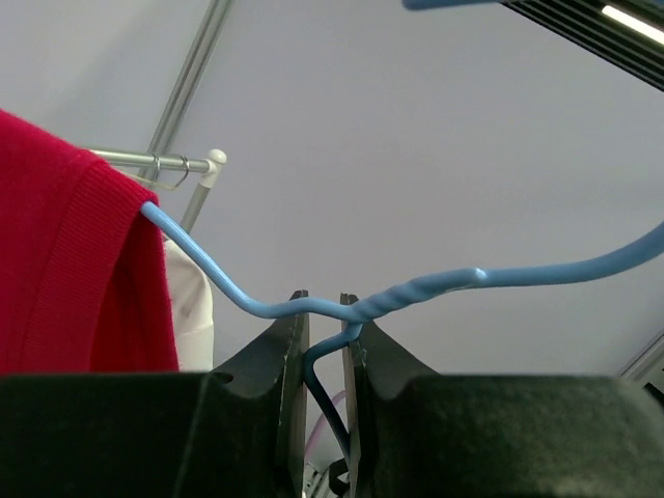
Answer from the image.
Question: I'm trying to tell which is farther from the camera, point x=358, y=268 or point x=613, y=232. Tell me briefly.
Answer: Point x=358, y=268 is the farther one.

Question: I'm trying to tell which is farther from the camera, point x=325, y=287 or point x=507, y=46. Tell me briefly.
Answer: Point x=325, y=287 is the farther one.

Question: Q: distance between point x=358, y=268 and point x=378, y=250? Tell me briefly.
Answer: Around 55 mm.

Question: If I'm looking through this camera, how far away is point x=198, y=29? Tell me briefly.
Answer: Its depth is about 835 mm.

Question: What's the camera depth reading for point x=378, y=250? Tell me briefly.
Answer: I'd say 801 mm.

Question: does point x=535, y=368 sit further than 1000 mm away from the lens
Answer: No.

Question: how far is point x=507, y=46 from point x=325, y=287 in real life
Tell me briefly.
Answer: Roughly 552 mm in a straight line.

